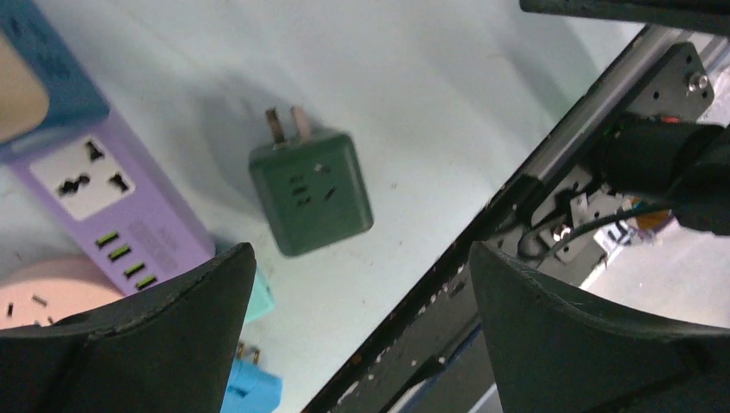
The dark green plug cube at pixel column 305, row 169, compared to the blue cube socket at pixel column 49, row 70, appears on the right side in the image.
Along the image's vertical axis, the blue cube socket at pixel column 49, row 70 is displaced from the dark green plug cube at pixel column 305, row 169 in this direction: up.
